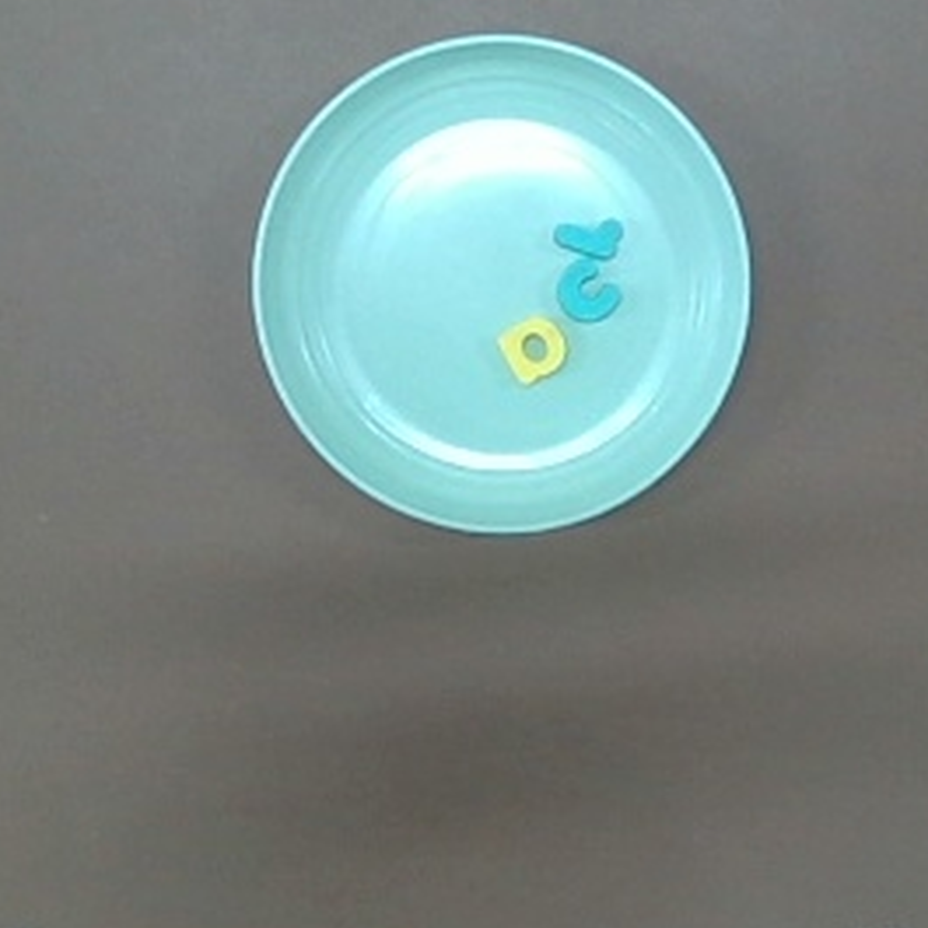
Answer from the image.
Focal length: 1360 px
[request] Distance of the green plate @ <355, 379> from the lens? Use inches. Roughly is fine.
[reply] about 22 in
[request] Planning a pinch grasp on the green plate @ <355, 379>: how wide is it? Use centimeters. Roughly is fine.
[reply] about 20 cm
